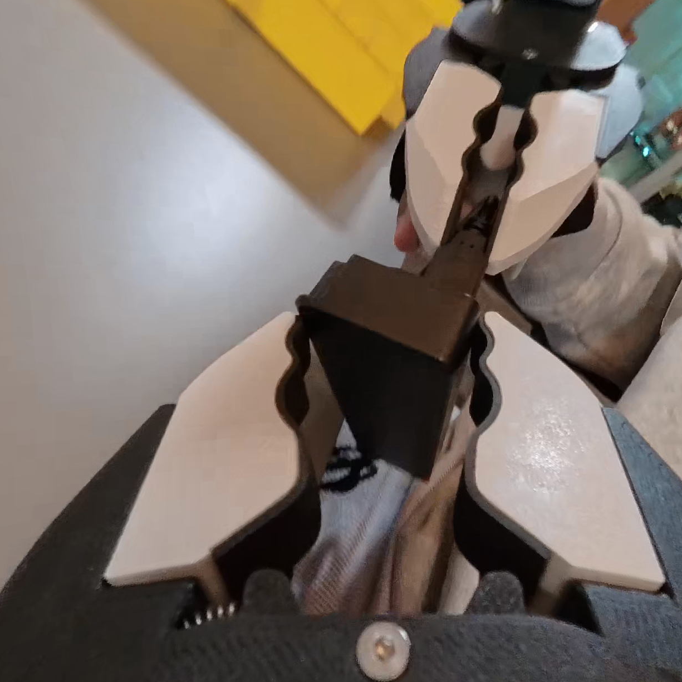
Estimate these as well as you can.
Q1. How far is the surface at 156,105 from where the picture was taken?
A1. Approximately 252 mm.

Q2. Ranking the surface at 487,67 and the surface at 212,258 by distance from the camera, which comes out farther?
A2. the surface at 212,258

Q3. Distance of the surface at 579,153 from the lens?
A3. I'd say 144 mm.

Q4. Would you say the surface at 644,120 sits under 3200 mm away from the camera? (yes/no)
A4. no

